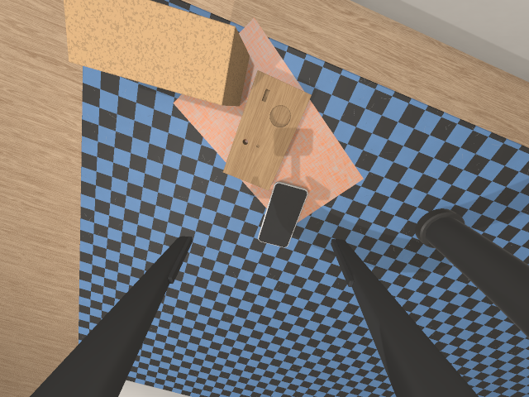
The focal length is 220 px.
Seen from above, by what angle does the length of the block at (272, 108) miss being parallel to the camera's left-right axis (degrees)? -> 68 deg
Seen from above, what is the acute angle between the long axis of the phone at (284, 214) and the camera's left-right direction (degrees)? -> 75 deg
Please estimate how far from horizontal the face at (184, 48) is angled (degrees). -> 0 deg
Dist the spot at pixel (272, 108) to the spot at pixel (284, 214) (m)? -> 0.219 m
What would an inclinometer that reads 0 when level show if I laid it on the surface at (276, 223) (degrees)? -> 0 deg
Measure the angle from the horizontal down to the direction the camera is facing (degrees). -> 67 deg
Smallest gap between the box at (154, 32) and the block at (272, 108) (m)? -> 0.013 m
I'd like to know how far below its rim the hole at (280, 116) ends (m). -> 0.010 m
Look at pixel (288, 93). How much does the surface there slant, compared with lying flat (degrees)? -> 0 deg
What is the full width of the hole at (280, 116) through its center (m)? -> 0.037 m
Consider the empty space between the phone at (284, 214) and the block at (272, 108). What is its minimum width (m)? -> 0.008 m
